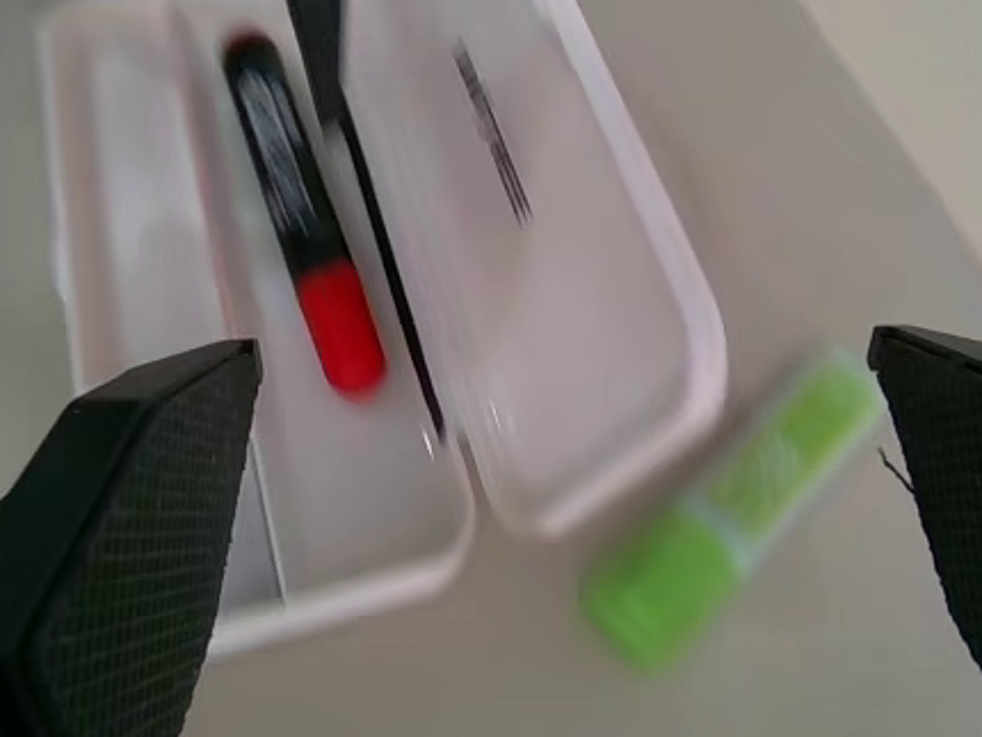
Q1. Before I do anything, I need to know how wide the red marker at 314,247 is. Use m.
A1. It measures about 0.016 m.

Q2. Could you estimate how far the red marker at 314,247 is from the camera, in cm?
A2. That's 24.6 cm.

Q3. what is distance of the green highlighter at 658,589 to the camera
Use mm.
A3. The camera is 213 mm from the green highlighter at 658,589.

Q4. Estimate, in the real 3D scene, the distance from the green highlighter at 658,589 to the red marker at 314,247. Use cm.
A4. Straight line: 12.5 cm.

